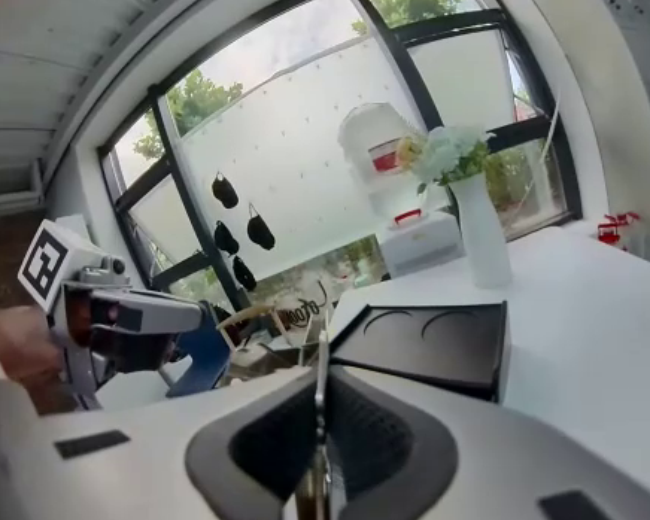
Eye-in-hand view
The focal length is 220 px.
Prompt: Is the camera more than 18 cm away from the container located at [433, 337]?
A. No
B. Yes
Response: B

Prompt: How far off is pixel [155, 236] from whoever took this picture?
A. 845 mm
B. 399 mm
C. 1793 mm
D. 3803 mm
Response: C

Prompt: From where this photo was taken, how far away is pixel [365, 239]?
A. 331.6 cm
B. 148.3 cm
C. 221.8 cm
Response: B

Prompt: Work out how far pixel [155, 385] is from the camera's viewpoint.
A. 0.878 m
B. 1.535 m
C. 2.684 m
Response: B

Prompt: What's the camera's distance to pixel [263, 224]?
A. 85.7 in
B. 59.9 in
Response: B

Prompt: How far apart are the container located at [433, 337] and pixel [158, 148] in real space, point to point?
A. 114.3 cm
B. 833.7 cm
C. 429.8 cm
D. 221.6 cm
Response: D

